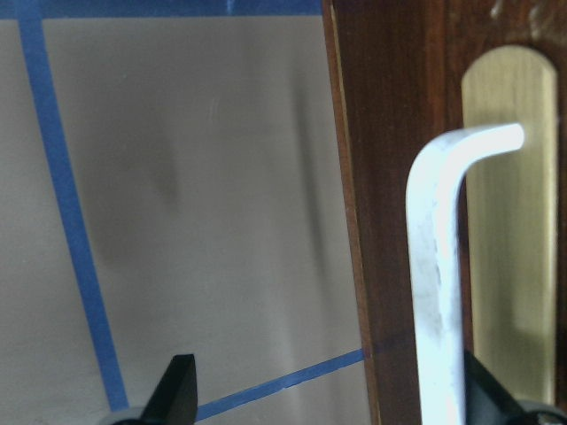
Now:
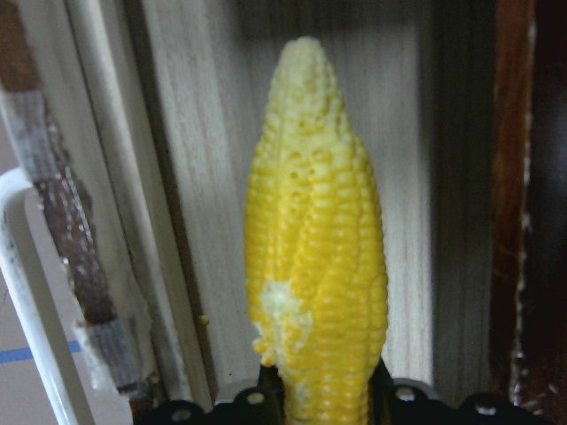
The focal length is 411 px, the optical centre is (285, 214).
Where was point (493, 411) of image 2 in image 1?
on the gripper
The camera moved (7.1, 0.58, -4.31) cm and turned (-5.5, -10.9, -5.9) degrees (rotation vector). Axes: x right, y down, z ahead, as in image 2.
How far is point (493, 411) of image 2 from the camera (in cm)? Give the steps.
Same point in image 1: it moves with the camera, so can't triangulate
Depth ≈ 10.5 cm
